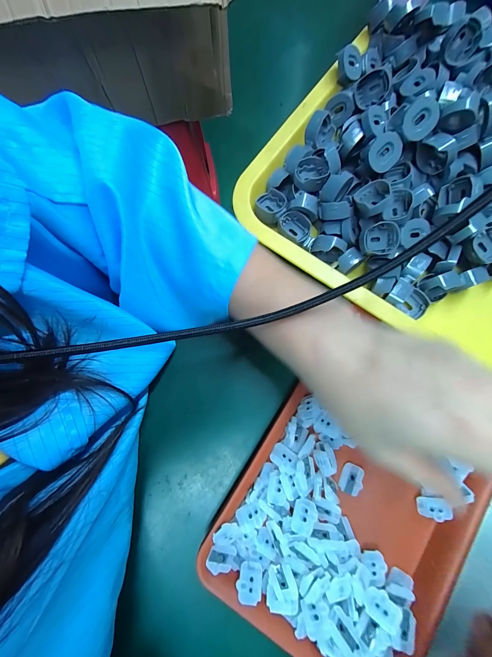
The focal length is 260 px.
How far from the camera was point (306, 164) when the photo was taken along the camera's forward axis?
22.7cm

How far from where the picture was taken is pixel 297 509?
18.7 centimetres

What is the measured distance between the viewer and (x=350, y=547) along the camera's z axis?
0.614 feet

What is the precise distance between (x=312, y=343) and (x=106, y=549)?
18.9 cm

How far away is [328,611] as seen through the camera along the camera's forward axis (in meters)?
0.174

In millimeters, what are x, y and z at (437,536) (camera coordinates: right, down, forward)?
(143, 155, 195)

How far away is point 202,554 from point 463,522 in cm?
18.9

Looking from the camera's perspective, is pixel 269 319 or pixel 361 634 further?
pixel 361 634

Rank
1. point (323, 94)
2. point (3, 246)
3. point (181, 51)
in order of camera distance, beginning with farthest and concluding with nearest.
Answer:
point (181, 51) → point (323, 94) → point (3, 246)

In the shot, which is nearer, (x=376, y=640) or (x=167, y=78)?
(x=376, y=640)

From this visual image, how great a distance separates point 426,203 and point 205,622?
39.0 centimetres

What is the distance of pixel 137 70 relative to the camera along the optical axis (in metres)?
0.505

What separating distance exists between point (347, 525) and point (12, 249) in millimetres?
276

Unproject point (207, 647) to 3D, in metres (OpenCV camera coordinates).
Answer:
(-0.029, 0.240, 0.197)

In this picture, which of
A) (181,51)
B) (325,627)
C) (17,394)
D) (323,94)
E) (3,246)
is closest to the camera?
(3,246)

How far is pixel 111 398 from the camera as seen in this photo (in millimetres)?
171

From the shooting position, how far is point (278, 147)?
24.0 centimetres

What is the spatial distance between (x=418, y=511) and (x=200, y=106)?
80.2 centimetres

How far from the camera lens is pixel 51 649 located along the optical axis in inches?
5.41

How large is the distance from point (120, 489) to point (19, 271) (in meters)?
0.151

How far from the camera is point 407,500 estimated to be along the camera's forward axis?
20.5 centimetres

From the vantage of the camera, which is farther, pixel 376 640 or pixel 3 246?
pixel 376 640

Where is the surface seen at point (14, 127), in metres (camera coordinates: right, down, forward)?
(-0.125, -0.109, 0.141)
